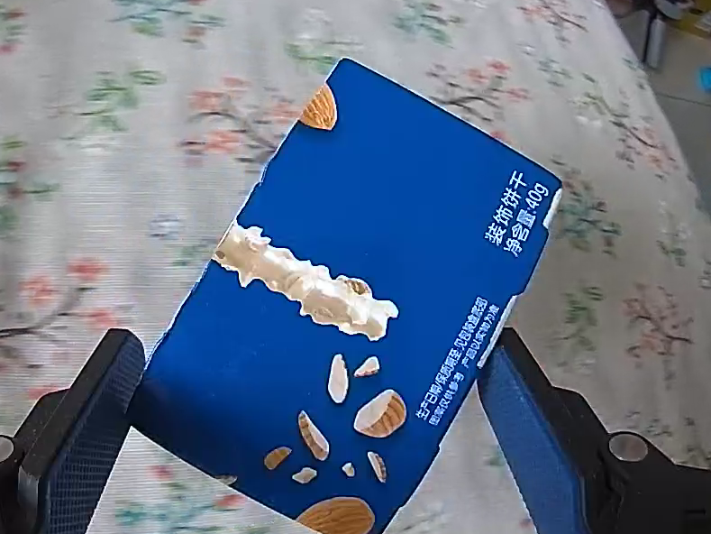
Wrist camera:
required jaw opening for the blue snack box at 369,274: 5.3 cm.
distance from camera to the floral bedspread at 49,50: 18.5 cm.
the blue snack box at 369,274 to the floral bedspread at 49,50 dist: 15.4 cm.
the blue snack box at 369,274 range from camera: 9.9 cm.
